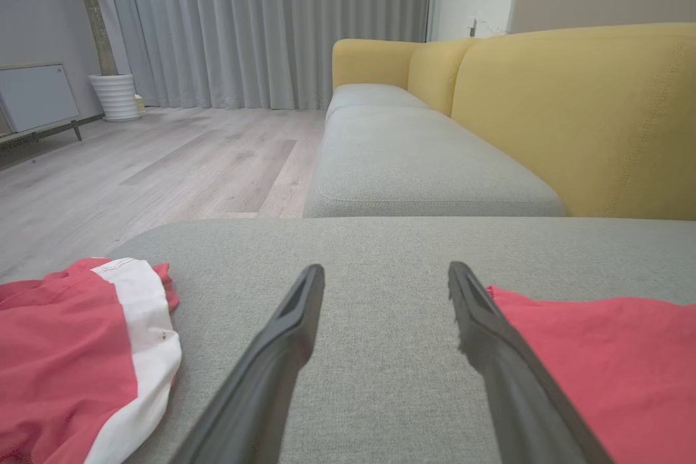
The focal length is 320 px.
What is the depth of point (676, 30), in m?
0.522
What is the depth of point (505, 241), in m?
0.401
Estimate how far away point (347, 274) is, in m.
0.329
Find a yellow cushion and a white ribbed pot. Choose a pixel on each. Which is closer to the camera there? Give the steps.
Yellow cushion: at (629, 108), depth ~ 57.5 cm
White ribbed pot: at (113, 87), depth ~ 253.1 cm
Comparison: 57.5 < 253.1
Closer to the camera: yellow cushion
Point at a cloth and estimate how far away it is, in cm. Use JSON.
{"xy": [76, 347], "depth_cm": 19.7}
